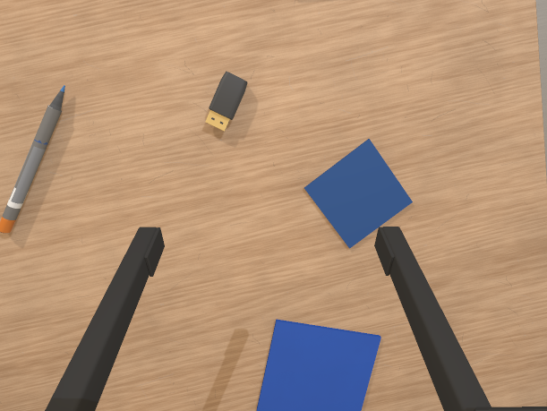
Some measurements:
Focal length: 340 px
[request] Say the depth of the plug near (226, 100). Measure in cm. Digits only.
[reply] 22.1
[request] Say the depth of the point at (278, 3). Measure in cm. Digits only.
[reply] 22.0
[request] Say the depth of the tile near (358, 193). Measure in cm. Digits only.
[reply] 24.4
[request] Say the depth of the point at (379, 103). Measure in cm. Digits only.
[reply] 23.5
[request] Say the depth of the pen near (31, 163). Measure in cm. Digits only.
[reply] 22.3
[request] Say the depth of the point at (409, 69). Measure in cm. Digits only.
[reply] 23.2
